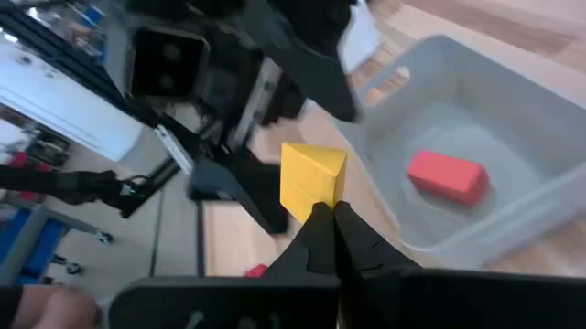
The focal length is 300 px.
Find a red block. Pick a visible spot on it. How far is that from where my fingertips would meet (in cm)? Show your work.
Where the fingertips would meet: at (325, 216), depth ≈ 10.9 cm
Red block: at (447, 175), depth ≈ 25.8 cm
Forward = object depth − fingertip depth = 25.8 − 10.9 = 14.9 cm
Right of the fingertips ≈ 12.1 cm
Down from the fingertips ≈ -1.0 cm
Distance = √(forward² + right² + down²) = √(14.9² + 12.1² + (-1.0)²) = 19.2 cm
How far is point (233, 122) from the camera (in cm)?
19.7
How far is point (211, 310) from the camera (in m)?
0.036
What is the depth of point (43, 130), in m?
3.745
